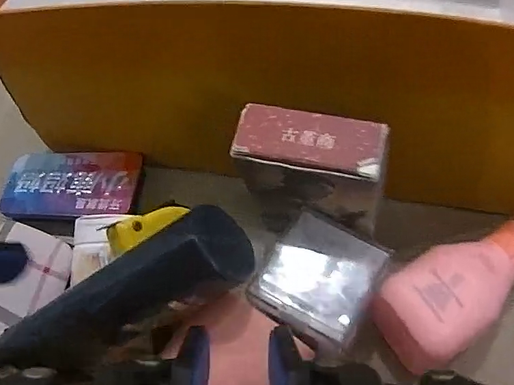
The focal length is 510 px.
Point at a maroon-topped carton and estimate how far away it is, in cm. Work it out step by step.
Position in the image: (311, 167)
Edges: (233, 162), (382, 186)
Apparent size = √((382 - 233)² + (186 - 162)²) = 151 px
True size ≈ 5.4 cm
Distance from the camera = focal length × true size / apparent size = 510 × 5.4 / 151 = 18.2 cm
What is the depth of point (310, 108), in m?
0.214
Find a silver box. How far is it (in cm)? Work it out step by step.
Position in the image: (318, 280)
Edges: (267, 255), (368, 308)
Apparent size = √((368 - 267)² + (308 - 255)²) = 114 px
True size ≈ 4.4 cm
Distance from the camera = focal length × true size / apparent size = 510 × 4.4 / 114 = 19.7 cm
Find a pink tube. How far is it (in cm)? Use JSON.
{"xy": [236, 358], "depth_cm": 17.2}
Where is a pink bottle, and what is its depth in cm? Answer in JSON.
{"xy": [448, 297], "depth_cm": 18.4}
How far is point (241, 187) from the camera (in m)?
0.269
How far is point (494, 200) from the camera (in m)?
0.229
